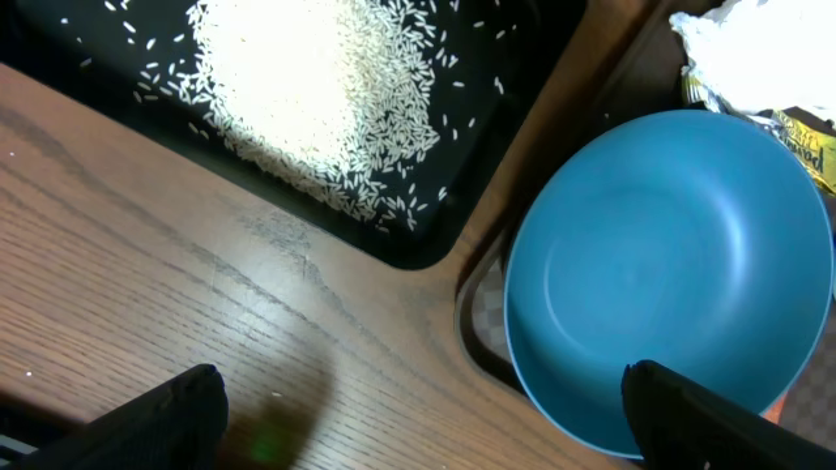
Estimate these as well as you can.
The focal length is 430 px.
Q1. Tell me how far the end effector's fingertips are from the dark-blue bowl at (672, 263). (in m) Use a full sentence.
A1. The straight-line distance between the gripper tips and the dark-blue bowl is 0.255 m.

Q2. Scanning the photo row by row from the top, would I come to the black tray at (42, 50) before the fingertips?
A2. Yes.

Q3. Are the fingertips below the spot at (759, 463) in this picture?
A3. No.

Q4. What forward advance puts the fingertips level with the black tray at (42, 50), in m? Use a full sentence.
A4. The approach-axis offset between the TCP and the black tray at (42, 50) is 0.171 m.

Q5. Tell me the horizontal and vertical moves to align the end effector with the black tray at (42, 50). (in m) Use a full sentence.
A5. Getting the TCP in line with the black tray at (42, 50) takes 0.199 m left and 0.063 m up.

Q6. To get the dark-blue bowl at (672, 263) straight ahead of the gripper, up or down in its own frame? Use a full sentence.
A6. To aim directly at the dark-blue bowl at (672, 263), the end effector must shift, in its own frame, down.

